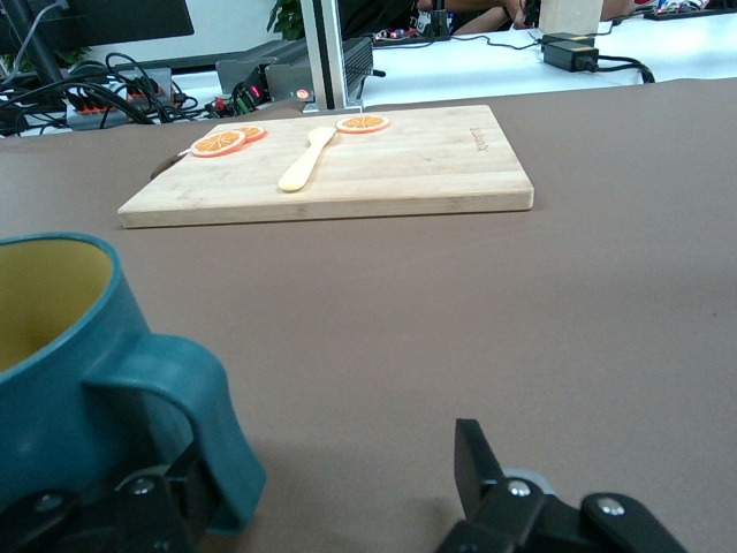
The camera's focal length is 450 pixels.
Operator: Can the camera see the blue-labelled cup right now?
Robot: No.
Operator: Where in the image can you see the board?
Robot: 333,163
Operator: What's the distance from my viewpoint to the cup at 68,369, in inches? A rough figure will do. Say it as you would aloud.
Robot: Four inches.
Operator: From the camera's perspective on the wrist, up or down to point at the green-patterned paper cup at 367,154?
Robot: Not in the image.
